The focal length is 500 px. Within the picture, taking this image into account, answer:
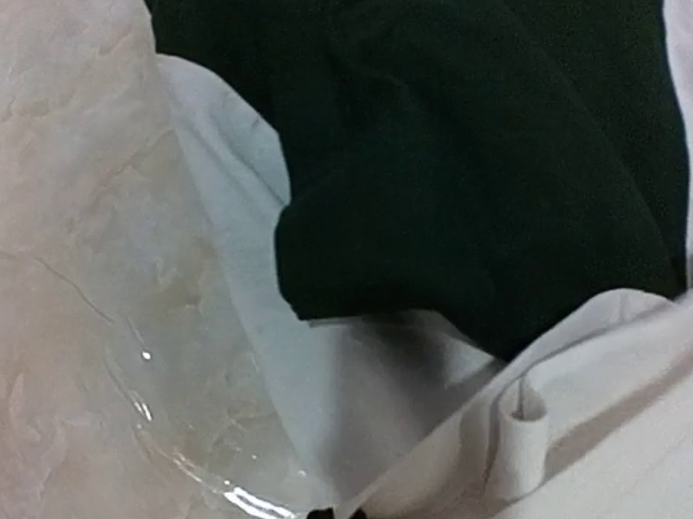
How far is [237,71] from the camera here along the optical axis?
16.6 centimetres

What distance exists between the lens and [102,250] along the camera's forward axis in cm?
17.3

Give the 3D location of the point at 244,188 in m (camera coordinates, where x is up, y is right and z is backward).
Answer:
(0.022, -0.032, -0.154)

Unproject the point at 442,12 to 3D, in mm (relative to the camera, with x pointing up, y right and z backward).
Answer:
(89, 35, -163)

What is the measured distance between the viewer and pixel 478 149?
158 mm

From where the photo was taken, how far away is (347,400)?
0.508 feet

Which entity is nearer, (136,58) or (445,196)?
(445,196)

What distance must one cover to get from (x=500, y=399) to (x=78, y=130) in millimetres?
187

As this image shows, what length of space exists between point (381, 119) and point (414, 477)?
0.106 m

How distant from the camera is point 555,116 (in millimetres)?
157

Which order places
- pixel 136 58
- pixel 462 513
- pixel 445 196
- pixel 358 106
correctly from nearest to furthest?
pixel 462 513
pixel 445 196
pixel 358 106
pixel 136 58

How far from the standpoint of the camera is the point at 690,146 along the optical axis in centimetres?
16.1

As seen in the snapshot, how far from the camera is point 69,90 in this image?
0.613 feet

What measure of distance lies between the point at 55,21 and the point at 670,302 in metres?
0.285

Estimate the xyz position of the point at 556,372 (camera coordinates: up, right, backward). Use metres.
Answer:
(-0.032, 0.059, -0.130)

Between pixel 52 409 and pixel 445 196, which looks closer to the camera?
pixel 445 196

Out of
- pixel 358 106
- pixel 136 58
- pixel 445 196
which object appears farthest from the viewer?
pixel 136 58

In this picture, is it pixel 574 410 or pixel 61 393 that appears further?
pixel 61 393

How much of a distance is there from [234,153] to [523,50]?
108 millimetres

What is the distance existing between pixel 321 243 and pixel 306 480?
0.271ft

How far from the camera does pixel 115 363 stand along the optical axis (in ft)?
0.542

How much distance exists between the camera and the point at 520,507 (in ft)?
0.378

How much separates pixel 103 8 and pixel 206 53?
0.275 ft
